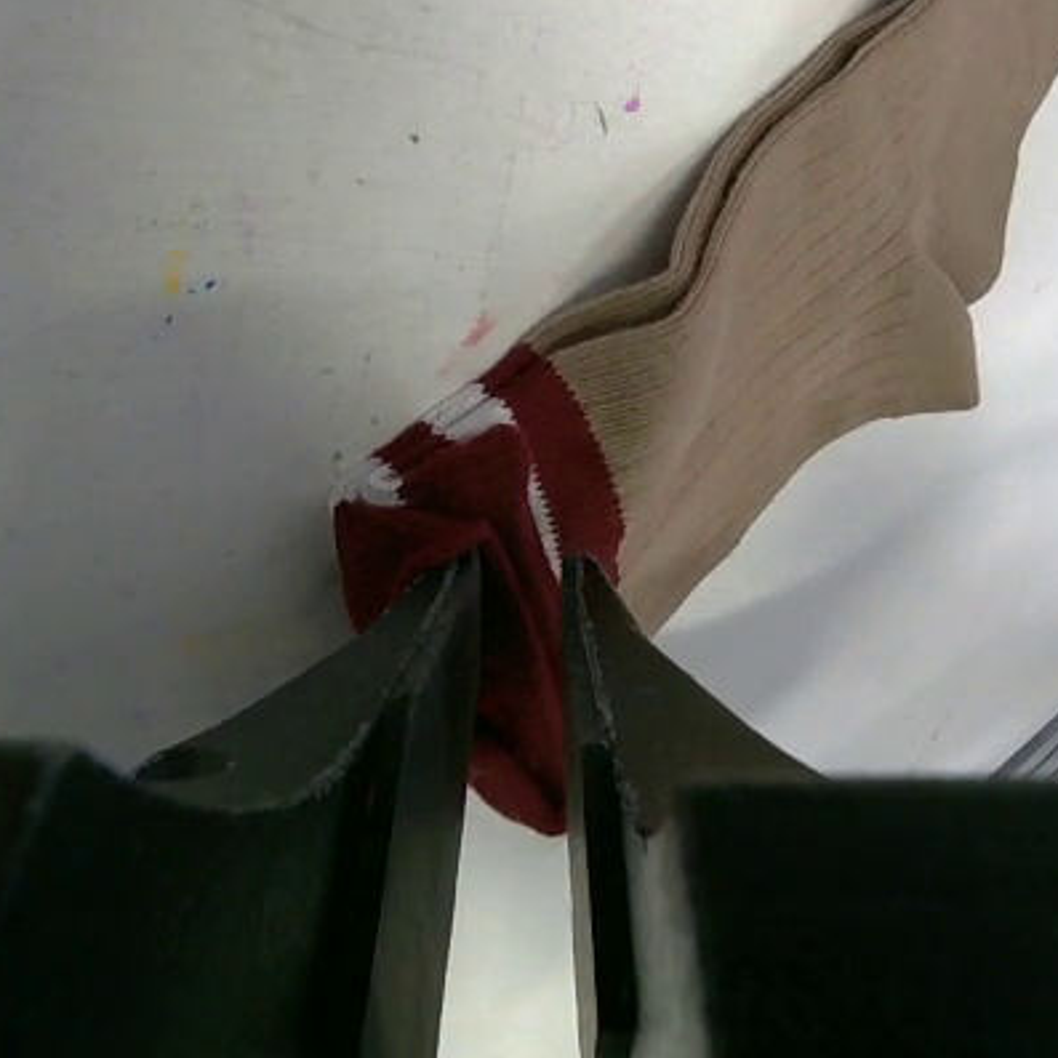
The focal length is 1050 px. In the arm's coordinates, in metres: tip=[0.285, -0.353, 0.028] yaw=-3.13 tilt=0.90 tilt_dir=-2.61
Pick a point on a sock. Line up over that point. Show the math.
Sock: pixel (643, 427)
Spot straight below the gripper: (494, 560)
Gap right in the picture ≈ 0.035 m
Gap up in the picture ≈ 0.009 m
Picture right, in the arm's axes = (cos(yaw), sin(yaw)) = (cos(-3.13), sin(-3.13)) = (-1.000, -0.012)
Picture up, in the arm's axes = (-sin(yaw), cos(yaw)) = (0.012, -1.000)
Move = gap right × picture right + gap up × picture up = 0.035 × (-1.000, -0.012) + 0.009 × (0.012, -1.000) = (-0.035, -0.009) m
New position = tip + move = (0.285, -0.353) + (-0.035, -0.009) = (0.250, -0.362) m
Length of the move = √((-0.035)² + (-0.009)²) = 0.036 m
Already lined up (within 0.02 m)? 0.036 ≥ 0.02, so no
